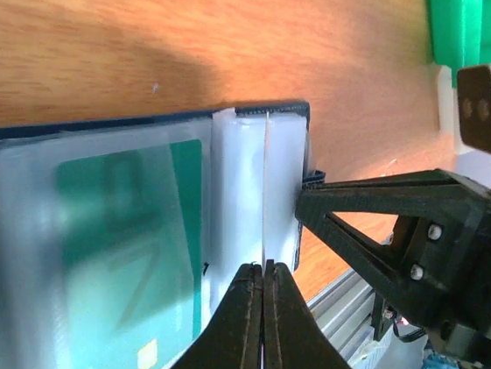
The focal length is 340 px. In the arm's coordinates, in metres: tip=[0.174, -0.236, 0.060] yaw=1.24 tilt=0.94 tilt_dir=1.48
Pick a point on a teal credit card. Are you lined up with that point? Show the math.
Teal credit card: at (129, 215)
Going straight down, the gripper lands at: (167, 237)
Gap right in the picture ≈ -0.014 m
Gap up in the picture ≈ 0.013 m
Picture right, in the arm's axes = (cos(yaw), sin(yaw)) = (cos(1.24), sin(1.24)) = (0.325, 0.946)
Picture up, in the arm's axes = (-sin(yaw), cos(yaw)) = (-0.946, 0.325)
Move = gap right × picture right + gap up × picture up = -0.014 × (0.325, 0.946) + 0.013 × (-0.946, 0.325) = (-0.017, -0.009) m
Goal = tip + move = (0.174, -0.236) + (-0.017, -0.009) = (0.157, -0.245) m
Length of the move = √((-0.017)² + (-0.009)²) = 0.019 m
Lined up (within 0.02 m)? 0.019 < 0.02, so yes
